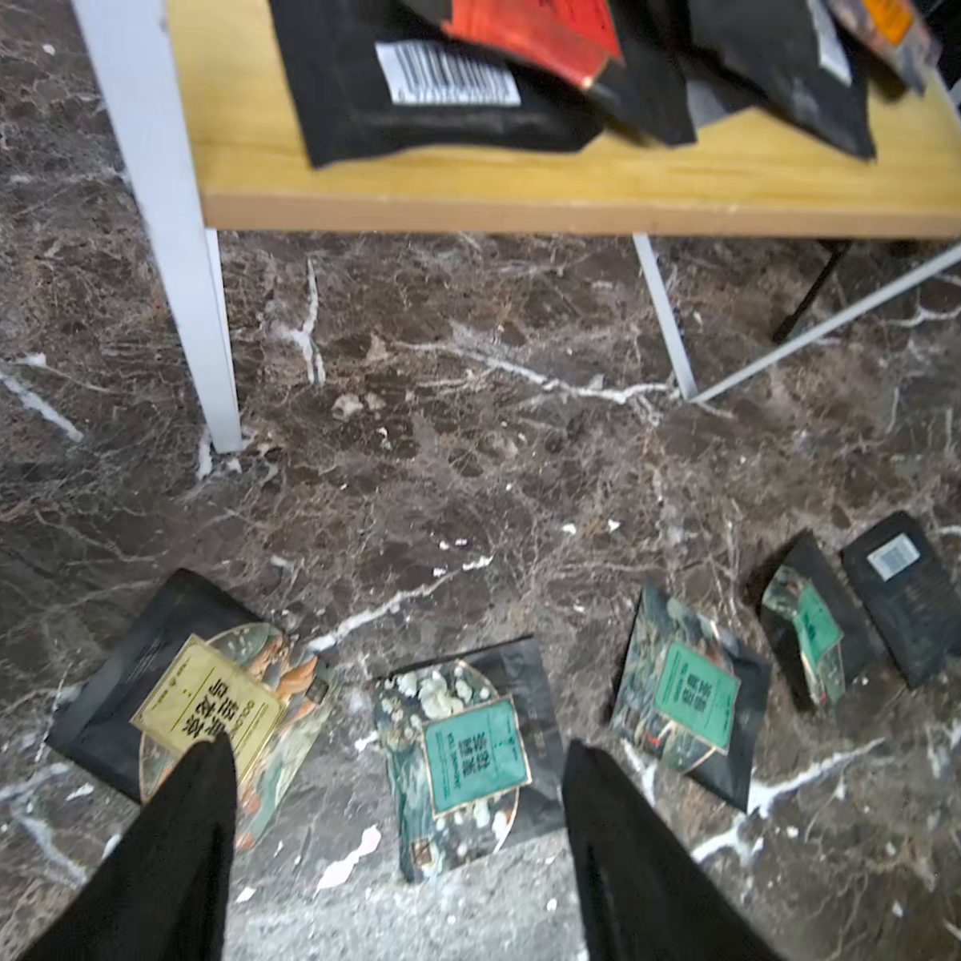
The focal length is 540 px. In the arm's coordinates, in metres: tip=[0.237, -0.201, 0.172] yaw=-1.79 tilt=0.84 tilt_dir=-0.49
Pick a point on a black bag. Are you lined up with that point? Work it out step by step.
Black bag: pixel (395, 88)
Spot straight below the gripper: (320, 707)
Offset right in the image ~ -0.009 m (as if seen from straight overhead; perspective puts the point's pixel right of the landing spot)
Offset up in the image ~ 0.136 m
Image right, in the arm's axes = (cos(yaw), sin(yaw)) = (cos(-1.79), sin(-1.79)) = (-0.217, -0.976)
Image up, in the arm's axes = (-sin(yaw), cos(yaw)) = (0.976, -0.217)
Move = offset right * image right + offset up * image up = -0.009 * (-0.217, -0.976) + 0.136 * (0.976, -0.217) = (0.135, -0.021) m
Goal = tip + move = (0.237, -0.201) + (0.135, -0.021) = (0.372, -0.222) m
Distance to move = sqrt(0.135**2 + (-0.021)**2) = 0.137 m
Lined up (within 0.02 m)? 0.137 >= 0.02, so no
